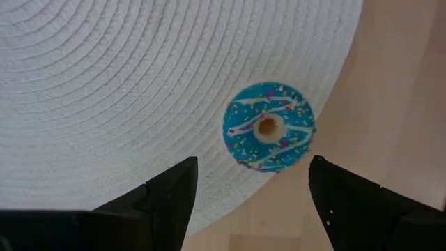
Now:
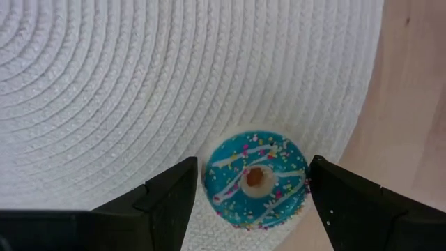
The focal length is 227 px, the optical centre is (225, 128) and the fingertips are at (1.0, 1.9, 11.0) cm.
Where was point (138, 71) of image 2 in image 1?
[139, 22]
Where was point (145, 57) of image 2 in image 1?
[145, 10]
